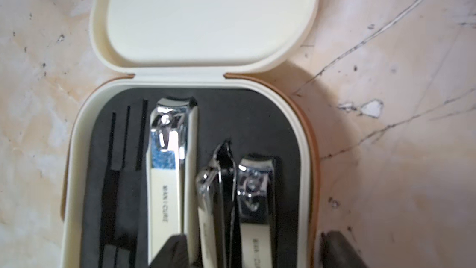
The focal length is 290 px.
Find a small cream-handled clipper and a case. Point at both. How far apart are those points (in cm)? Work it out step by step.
Small cream-handled clipper: pixel (173, 119), depth ~ 10.8 cm
Case: pixel (204, 7), depth ~ 13.0 cm
Difference in the image plane ~ 4.6 cm
Depth difference = 13.0 - 10.8 = 2.2 cm
Total distance = sqrt(difference in the image plane**2 + depth difference**2) = sqrt(4.6**2 + 2.2**2) = 5.1 cm
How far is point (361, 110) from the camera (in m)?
0.107
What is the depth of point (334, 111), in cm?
11.0
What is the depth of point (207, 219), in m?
0.100
